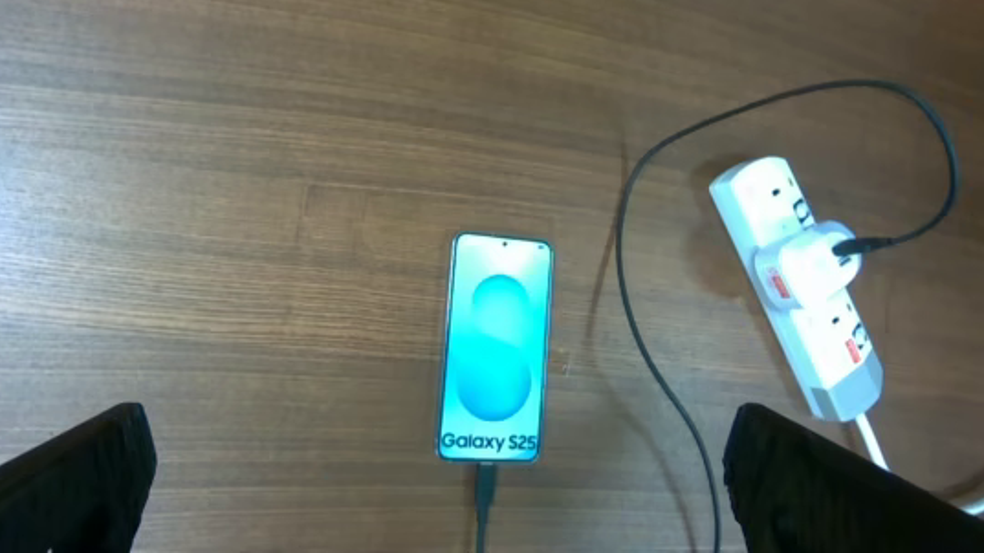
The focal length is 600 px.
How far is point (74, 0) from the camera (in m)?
0.356
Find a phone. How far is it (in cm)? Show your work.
Location: (501, 270)
Edges: (488, 461), (503, 236)
Apparent size = √((503 − 488)² + (461 − 236)²) = 225 px
Real size ≈ 14.6 cm
Distance = focal length × real size / apparent size = 600 × 14.6 / 225 = 38.9 cm
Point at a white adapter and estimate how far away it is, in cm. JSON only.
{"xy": [798, 271], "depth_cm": 40.7}
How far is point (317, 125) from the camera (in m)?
0.387
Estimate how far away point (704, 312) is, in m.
0.447
